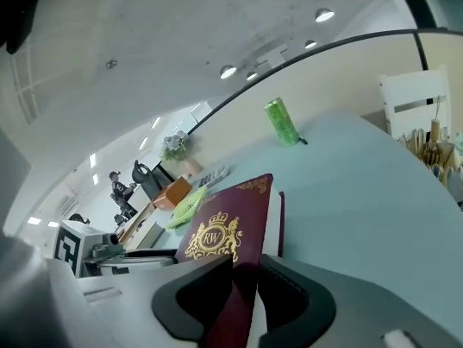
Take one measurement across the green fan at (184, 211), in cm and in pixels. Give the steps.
True size ≈ 17.8 cm
Edges: (171, 228), (205, 185)
Size in pixels = √((205 − 171)² + (228 − 185)²) = 55 px
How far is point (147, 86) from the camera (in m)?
2.16
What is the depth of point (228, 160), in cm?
65.9
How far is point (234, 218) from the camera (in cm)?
13.3
